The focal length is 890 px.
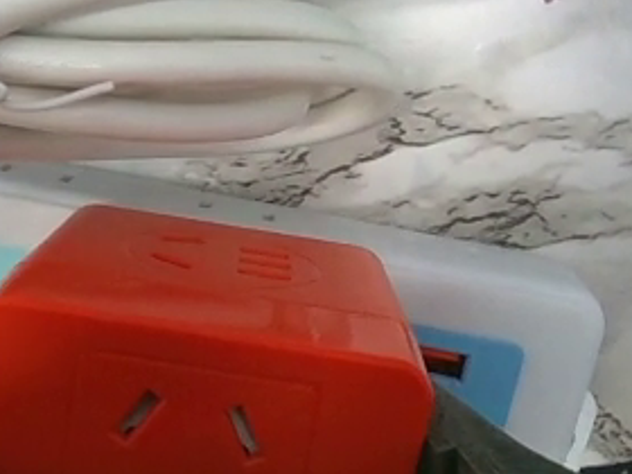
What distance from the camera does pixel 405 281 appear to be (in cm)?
16.8

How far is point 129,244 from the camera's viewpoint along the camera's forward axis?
135mm

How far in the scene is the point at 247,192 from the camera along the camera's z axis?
0.638ft

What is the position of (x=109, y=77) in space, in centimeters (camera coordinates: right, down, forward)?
(-3.3, -2.5, 14.0)

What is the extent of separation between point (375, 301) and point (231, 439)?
32 millimetres

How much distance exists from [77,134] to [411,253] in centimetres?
6.6

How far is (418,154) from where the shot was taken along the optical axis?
19.2cm

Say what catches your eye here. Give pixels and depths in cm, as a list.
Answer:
- red cube plug (195, 461): 10.9 cm

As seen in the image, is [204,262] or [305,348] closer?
[305,348]

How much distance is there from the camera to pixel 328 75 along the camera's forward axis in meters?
0.15

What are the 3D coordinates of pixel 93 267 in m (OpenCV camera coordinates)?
(-0.031, 0.004, 0.120)

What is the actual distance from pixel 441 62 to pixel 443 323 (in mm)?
55

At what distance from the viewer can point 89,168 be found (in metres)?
0.18

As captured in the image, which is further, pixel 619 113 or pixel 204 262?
pixel 619 113

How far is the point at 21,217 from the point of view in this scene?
0.545 feet

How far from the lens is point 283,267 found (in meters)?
0.14

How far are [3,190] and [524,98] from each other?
107mm

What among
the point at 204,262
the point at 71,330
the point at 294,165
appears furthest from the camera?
the point at 294,165
